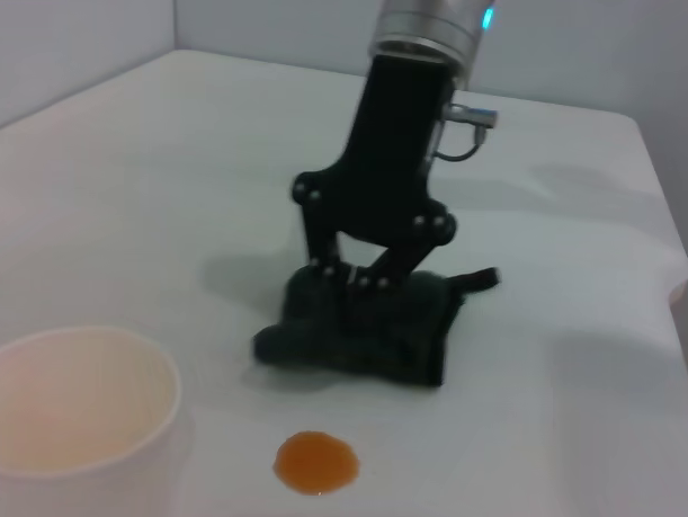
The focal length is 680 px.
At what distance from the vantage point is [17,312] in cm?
39.1

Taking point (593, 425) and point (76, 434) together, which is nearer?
point (76, 434)

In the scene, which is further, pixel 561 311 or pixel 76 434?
pixel 561 311

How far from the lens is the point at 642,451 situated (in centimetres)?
34.5

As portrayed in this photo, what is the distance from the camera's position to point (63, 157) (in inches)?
22.86

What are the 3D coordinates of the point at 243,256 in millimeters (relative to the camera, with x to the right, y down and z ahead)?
(-69, -2, 469)

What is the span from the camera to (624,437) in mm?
352

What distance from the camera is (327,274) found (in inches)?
14.49

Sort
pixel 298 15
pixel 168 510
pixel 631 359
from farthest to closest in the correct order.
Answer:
pixel 298 15 → pixel 631 359 → pixel 168 510

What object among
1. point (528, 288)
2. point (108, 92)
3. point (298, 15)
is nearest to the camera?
point (528, 288)

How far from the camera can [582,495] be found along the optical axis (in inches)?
12.43

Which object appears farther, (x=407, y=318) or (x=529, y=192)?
(x=529, y=192)

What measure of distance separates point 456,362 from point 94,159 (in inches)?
14.35

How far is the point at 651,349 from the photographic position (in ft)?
1.383

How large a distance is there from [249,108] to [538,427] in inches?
19.56

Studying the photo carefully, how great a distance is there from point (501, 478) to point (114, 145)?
1.474 ft

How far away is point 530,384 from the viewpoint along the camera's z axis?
1.248 ft

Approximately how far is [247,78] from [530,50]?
0.340m

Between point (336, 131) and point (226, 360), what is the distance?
38.2 cm

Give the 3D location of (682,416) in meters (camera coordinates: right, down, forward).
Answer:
(0.180, 0.084, 0.372)

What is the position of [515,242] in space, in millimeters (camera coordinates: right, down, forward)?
(130, -12, 526)

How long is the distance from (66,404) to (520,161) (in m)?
0.529

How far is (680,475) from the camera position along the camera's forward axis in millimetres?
333
